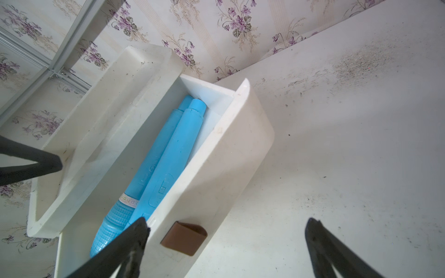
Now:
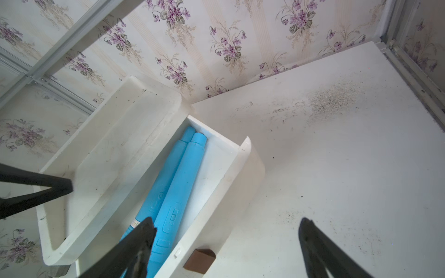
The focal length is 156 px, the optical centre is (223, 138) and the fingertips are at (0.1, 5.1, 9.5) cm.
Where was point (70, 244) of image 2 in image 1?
[50, 215]
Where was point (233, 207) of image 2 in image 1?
[229, 173]
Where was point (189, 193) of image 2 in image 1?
[184, 165]
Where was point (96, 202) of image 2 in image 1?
[78, 170]
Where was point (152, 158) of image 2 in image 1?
[139, 123]
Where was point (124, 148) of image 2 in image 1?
[115, 118]
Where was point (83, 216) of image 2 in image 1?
[65, 186]
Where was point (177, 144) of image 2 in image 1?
[173, 113]
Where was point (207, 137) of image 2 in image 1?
[207, 105]
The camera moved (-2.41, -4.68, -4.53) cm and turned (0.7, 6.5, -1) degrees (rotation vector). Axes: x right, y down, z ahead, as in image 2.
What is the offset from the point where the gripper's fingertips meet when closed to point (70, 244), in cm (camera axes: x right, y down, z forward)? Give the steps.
In image 1: (50, 215)
Lens distortion: small
Without the rotation = (50, 215) rotated by (-0.7, -6.5, 1) degrees = (2, 226)
Shift in x = 2 − 70 = -68 px
Pixels from centre = 2 − 223 = -221 px
Depth = (focal length × move right − pixels from centre × move ahead) ÷ shift = (156 × (-2.41) − (-221) × (-4.53)) ÷ (-68) = (-375.96 − 1001.13) ÷ (-68) = -1377.09 ÷ (-68) = 20.3 cm
Right of the camera ≈ -20.0 cm
Down from the camera ≈ 13.0 cm
From the fingertips = (right, down, depth) − fingertips = (-20.0, 13.0, 20.3) − (0.1, 5.1, 9.5) = (-20.1, 7.9, 10.8) cm
Is that point where the fingertips would close? no
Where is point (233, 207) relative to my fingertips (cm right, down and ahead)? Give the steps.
In image 1: (229, 173)
Lens distortion: small, but non-square pixels can throw off triangulation
Depth ≈ 19.5 cm
Right of the camera ≈ 1.3 cm
Down from the camera ≈ 8.0 cm
From the fingertips = (right, down, depth) − fingertips = (1.3, 8.0, 19.5) − (0.1, 5.1, 9.5) = (1.2, 2.9, 10.0) cm
Is that point where the fingertips would close? no
